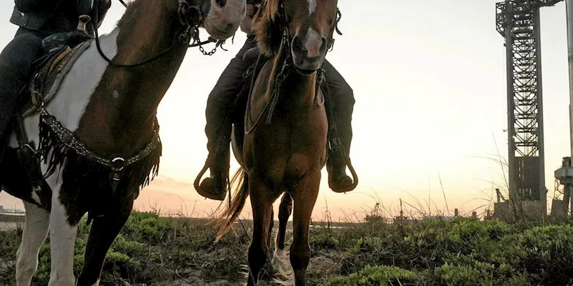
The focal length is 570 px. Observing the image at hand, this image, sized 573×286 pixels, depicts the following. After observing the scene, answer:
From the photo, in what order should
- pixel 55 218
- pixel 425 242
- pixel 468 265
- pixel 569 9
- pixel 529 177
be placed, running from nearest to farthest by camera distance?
pixel 55 218 → pixel 468 265 → pixel 425 242 → pixel 569 9 → pixel 529 177

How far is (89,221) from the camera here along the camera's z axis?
4.16 m

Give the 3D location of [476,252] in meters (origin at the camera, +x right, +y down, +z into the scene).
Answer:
(2.13, 1.23, 6.32)

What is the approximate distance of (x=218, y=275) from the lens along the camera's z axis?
21.2 ft

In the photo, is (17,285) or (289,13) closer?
(289,13)

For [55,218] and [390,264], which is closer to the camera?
[55,218]

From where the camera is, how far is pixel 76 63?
4.13 meters

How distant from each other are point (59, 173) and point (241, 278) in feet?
10.0

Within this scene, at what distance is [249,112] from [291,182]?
76 centimetres

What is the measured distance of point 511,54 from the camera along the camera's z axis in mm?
39261

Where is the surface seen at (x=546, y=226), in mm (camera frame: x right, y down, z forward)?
(3022, 979, 6472)

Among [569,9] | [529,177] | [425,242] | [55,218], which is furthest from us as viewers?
[529,177]

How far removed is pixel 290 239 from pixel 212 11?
516 centimetres

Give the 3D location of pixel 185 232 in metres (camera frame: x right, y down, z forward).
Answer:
(-1.33, 1.18, 7.76)

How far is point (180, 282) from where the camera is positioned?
618 centimetres

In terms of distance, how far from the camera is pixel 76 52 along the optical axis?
423 centimetres

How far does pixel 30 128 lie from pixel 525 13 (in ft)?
131

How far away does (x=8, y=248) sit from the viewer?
7172 millimetres

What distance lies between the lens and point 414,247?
266 inches

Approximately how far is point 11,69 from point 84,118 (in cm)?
86

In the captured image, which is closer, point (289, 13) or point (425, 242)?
point (289, 13)

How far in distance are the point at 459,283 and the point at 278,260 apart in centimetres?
215

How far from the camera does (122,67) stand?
3.91m
